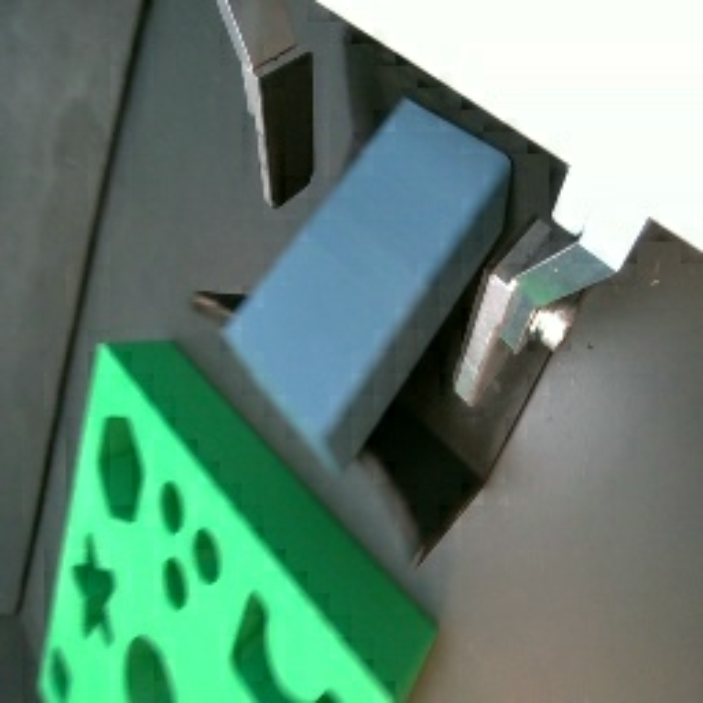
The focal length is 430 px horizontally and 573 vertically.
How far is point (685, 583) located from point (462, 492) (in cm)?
8.0

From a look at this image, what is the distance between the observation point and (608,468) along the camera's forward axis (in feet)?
0.54

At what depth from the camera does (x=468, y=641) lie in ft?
0.65

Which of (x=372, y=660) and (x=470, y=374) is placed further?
(x=372, y=660)

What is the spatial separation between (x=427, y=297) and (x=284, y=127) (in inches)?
2.53

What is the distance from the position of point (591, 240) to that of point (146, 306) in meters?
0.31

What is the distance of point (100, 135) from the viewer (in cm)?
32.7

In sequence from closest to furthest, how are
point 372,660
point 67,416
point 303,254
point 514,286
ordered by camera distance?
point 514,286
point 303,254
point 372,660
point 67,416

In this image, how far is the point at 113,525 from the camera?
26.6cm

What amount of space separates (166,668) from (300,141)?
0.902 feet

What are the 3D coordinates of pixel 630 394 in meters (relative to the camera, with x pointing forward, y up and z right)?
(0.160, -0.011, 0.108)

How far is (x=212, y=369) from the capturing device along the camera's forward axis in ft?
0.93

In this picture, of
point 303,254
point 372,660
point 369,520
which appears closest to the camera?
point 303,254

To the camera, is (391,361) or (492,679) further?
(492,679)

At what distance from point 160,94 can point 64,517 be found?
11.96 inches

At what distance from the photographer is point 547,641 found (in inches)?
7.02

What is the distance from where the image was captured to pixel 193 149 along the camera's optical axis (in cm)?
28.9

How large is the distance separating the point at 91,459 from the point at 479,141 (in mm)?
270

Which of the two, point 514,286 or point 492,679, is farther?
point 492,679

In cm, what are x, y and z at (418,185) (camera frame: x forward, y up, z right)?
(15.4, 4.5, 2.7)

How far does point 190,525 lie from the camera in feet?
0.74

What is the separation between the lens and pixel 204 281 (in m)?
0.29

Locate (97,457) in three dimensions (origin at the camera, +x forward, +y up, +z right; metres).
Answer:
(0.275, -0.050, -0.158)
